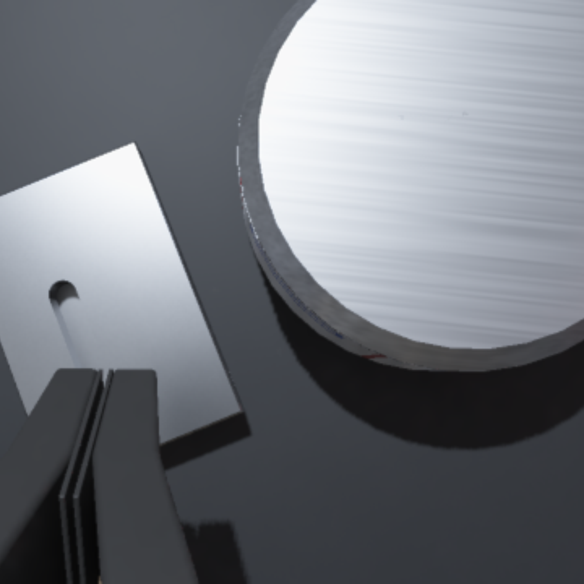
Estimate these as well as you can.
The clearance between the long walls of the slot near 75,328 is 0.6 cm.
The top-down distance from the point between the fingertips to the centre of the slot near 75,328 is 2.4 cm.
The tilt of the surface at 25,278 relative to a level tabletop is 0°.
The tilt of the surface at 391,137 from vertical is 90°.
